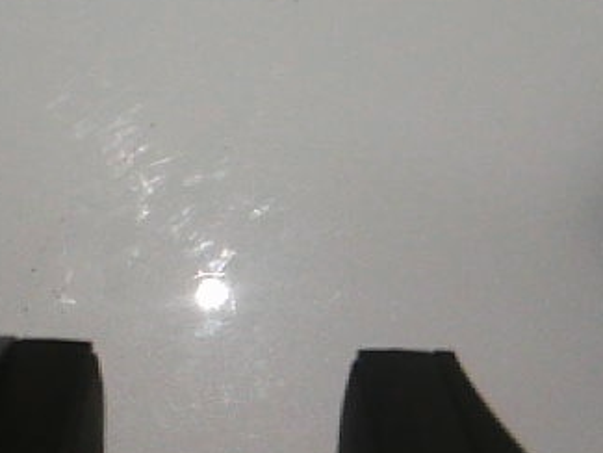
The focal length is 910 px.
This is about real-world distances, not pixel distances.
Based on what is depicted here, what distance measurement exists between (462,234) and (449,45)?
0.390 feet

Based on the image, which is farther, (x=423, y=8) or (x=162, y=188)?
(x=423, y=8)

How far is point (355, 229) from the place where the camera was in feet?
1.380

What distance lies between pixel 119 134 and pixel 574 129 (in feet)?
0.731

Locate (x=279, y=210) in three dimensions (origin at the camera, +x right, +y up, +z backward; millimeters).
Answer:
(-11, 7, -429)

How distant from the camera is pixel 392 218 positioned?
423 millimetres

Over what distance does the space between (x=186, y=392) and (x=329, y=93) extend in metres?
0.175

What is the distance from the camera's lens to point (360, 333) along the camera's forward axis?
0.390 meters

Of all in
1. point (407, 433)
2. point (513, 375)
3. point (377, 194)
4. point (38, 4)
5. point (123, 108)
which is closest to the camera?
point (407, 433)

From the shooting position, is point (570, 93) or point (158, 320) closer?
point (158, 320)

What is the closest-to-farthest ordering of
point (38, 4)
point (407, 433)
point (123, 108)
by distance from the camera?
point (407, 433) → point (123, 108) → point (38, 4)

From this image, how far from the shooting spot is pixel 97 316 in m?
0.401

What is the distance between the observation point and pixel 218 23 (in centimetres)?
50.2

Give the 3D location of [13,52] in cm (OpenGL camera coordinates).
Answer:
(-16.1, 9.7, -49.8)

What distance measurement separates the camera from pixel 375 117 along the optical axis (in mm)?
457

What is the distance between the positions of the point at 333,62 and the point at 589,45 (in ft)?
0.424

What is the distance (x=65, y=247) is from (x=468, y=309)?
18.5cm

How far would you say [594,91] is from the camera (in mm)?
459

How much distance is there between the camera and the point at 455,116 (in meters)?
0.455

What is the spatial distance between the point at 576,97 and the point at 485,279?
115mm

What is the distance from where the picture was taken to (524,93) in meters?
0.461

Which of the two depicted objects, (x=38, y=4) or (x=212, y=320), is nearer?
(x=212, y=320)

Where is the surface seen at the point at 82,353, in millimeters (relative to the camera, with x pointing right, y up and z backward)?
(-26, -15, -109)
